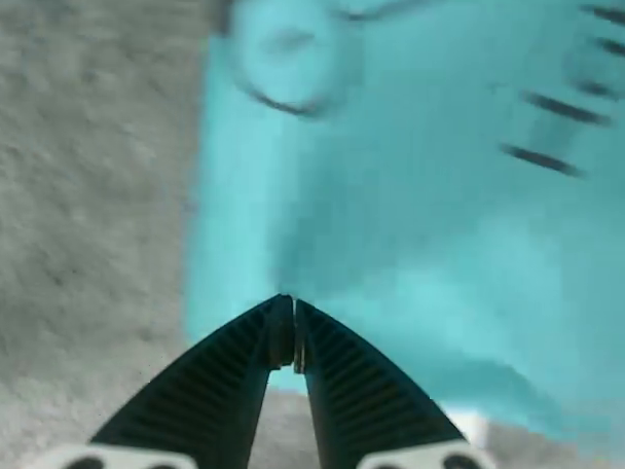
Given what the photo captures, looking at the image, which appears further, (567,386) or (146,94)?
(567,386)

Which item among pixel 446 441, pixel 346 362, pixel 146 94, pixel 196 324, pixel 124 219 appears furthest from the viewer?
pixel 196 324

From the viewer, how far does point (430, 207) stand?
0.14 meters

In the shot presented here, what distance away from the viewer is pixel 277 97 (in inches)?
5.09

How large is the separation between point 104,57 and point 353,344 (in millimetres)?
100

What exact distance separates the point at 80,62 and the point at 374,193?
88mm

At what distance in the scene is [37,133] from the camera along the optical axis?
13.8 cm

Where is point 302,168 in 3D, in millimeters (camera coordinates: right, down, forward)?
(-3, -19, 134)

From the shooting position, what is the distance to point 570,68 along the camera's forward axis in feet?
0.40

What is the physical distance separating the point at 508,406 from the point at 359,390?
12.7 cm

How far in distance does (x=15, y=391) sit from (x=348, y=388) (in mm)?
177

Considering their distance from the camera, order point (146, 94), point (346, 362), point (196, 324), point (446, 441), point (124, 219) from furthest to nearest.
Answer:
point (196, 324) > point (124, 219) > point (146, 94) > point (346, 362) > point (446, 441)

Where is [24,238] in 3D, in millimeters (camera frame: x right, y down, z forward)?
(-97, 1, 159)

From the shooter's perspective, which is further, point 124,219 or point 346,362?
point 124,219

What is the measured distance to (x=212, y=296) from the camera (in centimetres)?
17.1

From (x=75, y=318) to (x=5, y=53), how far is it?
0.10 meters

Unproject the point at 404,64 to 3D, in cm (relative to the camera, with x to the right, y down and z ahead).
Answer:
(2.5, -4.5, 12.3)

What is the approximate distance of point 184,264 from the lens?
0.16m

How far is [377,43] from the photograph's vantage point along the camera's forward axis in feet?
0.40

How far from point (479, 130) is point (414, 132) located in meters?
0.02

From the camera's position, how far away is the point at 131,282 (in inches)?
6.62

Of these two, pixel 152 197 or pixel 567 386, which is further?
pixel 567 386

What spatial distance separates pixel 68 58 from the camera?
0.13 m
